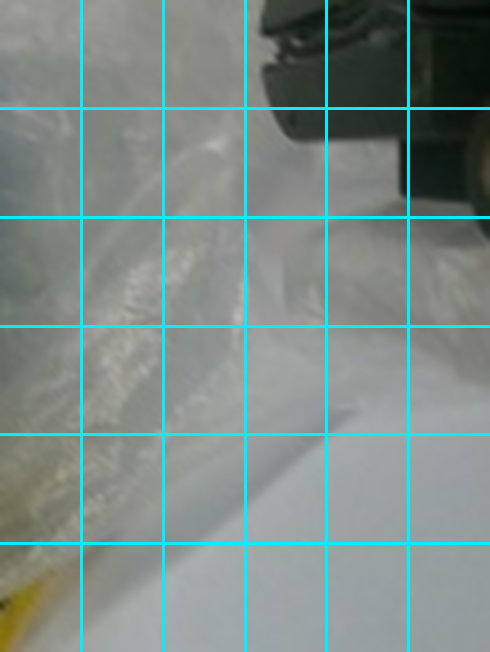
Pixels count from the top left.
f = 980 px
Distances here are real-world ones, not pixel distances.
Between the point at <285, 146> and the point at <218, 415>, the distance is 1.4 in.
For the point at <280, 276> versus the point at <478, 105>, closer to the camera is the point at <478, 105>.
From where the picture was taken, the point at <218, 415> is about 4.8 in away.
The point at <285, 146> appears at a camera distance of 4.3 in.
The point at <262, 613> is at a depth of 5.7 in.
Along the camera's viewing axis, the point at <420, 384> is 4.2 in out.
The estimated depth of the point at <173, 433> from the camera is 5.1 in.
